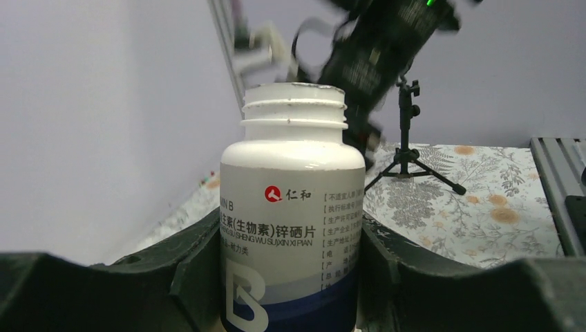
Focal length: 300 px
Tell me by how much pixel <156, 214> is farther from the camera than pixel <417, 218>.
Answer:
6 in.
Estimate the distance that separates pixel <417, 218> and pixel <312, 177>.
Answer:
19 in.
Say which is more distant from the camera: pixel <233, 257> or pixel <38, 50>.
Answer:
Pixel <38, 50>.
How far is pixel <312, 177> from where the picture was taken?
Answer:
3 in.
